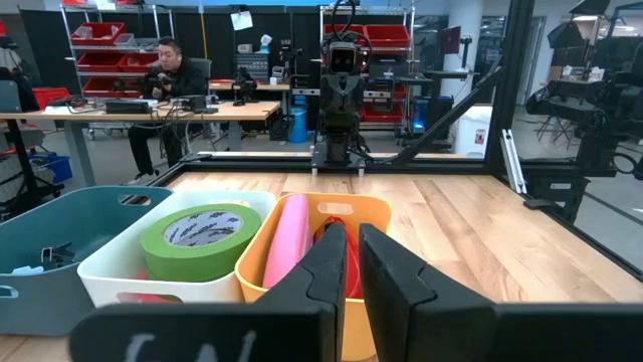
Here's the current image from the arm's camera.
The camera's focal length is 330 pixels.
Q1. What is the depth value of the surface at <106, 152>?
A1. Estimated at 3.66 m.

Q2. Would the surface at <55, 149> be more than 2 m from the camera in this shot? (Y/N)
A2. Y.

Q3. Which has the lower depth value, the surface at <212, 22> or the surface at <8, 103>?
A3. The surface at <8, 103> is closer.

Q4. From the camera's point of view, which is nearer: the surface at <375, 31> or the surface at <125, 268>?
A4. Closer: the surface at <125, 268>

Q5. Please report the distance between the lens and the surface at <69, 239>.
A5. Roughly 0.43 m from the viewpoint.

